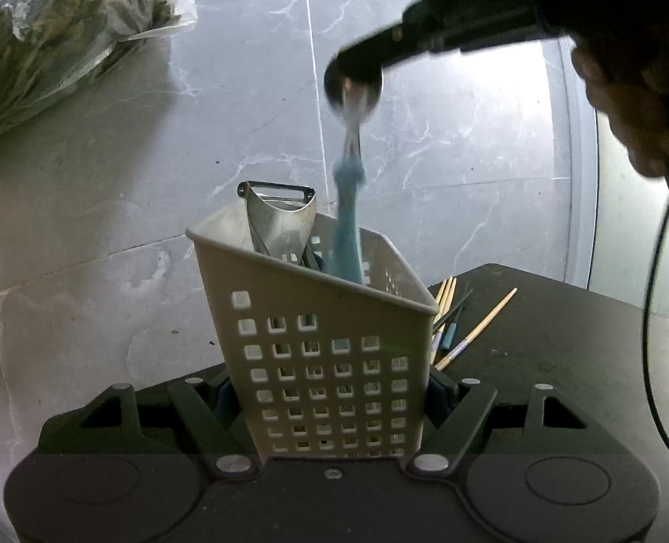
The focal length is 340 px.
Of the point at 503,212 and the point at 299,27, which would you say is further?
the point at 503,212

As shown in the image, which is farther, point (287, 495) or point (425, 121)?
point (425, 121)

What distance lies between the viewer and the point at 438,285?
47.1cm

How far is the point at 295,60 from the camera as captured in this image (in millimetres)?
302

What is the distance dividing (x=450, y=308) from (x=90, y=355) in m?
0.408

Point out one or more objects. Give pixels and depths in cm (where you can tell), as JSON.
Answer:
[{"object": "blue-handled spoon", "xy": [347, 227]}, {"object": "utensil basket", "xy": [315, 335], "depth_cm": 9.9}]

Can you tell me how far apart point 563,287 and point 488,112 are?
1.010ft

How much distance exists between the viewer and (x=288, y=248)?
0.173 metres

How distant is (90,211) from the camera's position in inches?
9.24

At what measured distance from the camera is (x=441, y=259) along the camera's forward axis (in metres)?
0.483

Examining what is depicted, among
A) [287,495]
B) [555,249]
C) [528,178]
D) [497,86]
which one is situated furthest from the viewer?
[555,249]

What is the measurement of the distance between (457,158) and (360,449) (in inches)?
17.66

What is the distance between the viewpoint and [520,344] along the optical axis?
31.0 centimetres

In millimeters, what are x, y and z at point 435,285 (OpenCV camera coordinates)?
(145, 20, 467)

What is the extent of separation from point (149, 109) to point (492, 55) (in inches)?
21.39

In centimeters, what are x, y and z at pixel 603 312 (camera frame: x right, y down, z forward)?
(35.5, 5.1, 33.6)

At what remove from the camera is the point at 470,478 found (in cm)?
4.9

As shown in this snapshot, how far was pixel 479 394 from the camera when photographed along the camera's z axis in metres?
0.086
